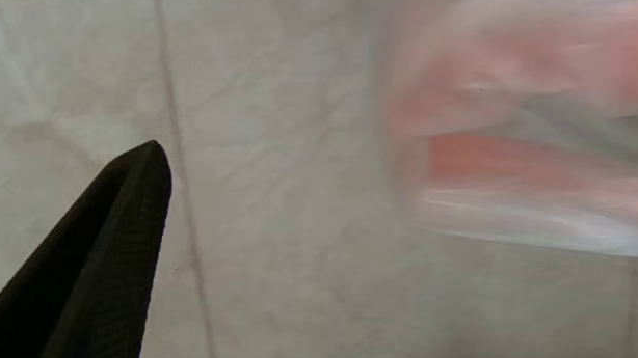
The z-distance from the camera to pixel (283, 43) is 394 millimeters.
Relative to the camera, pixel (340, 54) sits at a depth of 398 millimeters.
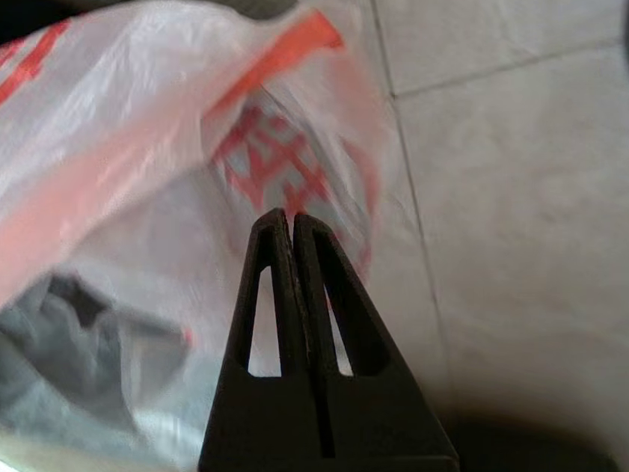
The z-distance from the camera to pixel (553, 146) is 409 millimeters.
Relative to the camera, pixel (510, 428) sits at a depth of 601 millimeters.
